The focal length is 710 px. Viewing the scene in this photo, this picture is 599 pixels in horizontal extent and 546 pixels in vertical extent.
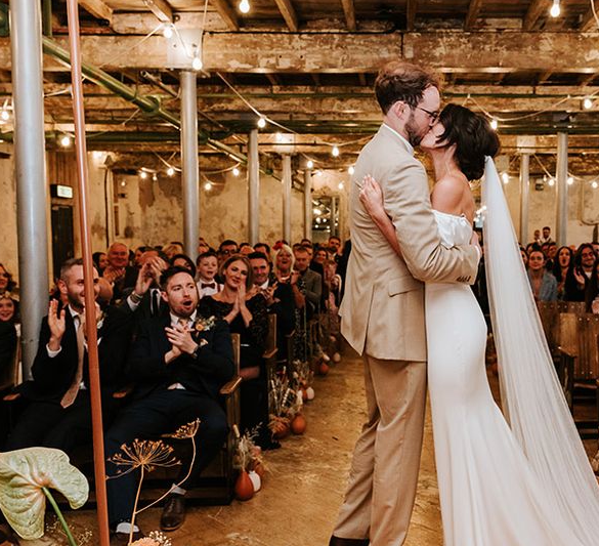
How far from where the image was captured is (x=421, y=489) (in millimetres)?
3753

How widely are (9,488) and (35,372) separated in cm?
251

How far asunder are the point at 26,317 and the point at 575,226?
20416 mm

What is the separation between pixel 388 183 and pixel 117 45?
5.20 metres

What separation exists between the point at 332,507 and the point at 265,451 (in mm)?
1000

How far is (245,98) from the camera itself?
9.09m

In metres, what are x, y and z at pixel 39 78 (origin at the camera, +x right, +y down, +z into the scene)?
(-1.39, -1.04, 3.83)

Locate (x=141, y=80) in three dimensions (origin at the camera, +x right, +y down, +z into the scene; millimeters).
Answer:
(-1976, -2412, 8962)

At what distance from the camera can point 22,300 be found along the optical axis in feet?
12.6

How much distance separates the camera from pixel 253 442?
4.45m

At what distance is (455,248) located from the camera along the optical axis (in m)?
2.49

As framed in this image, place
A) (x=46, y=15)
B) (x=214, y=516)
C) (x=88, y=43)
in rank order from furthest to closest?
1. (x=88, y=43)
2. (x=46, y=15)
3. (x=214, y=516)

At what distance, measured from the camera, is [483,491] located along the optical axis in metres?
2.57

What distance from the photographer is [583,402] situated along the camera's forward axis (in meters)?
5.43

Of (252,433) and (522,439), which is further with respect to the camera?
(252,433)

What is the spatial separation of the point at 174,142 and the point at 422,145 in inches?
425

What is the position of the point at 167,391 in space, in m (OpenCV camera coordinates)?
(-0.68, 0.62, 3.67)

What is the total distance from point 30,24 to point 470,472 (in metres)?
3.13

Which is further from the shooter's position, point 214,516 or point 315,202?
point 315,202

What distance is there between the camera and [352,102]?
1018 centimetres

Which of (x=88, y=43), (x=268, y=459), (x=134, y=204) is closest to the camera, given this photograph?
(x=268, y=459)

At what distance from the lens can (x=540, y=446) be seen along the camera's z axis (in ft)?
9.19

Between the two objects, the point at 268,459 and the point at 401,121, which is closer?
the point at 401,121
